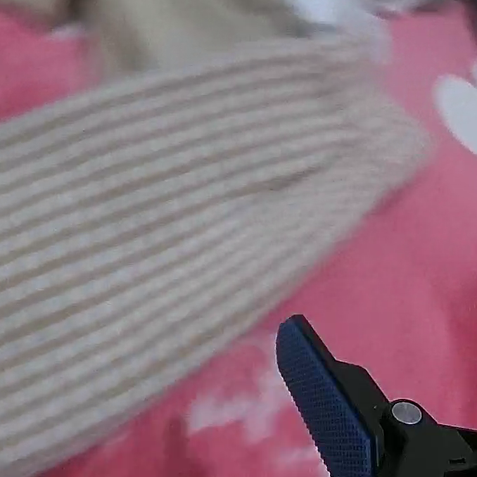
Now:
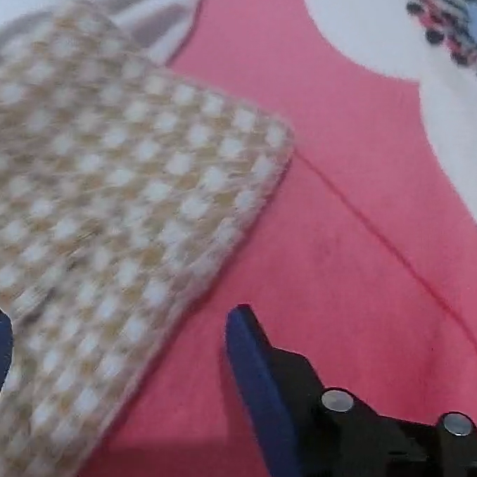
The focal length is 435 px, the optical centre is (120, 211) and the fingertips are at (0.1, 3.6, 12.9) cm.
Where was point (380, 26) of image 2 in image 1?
[472, 128]
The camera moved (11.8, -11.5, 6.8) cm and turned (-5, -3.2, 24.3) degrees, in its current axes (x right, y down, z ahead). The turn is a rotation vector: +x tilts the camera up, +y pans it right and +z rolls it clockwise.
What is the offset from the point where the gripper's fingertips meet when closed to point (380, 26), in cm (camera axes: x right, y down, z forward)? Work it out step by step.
In image 1: (472, 128)
Lens distortion: too large to triangulate
Estimated depth ≈ 16.7 cm
Right of the camera ≈ 12.4 cm
Down from the camera ≈ -8.9 cm
From the fingertips = (right, down, depth) - fingertips = (12.4, -8.9, 16.7) - (0.1, 3.6, 12.9) = (12.3, -12.5, 3.8) cm
Between the fingers? no
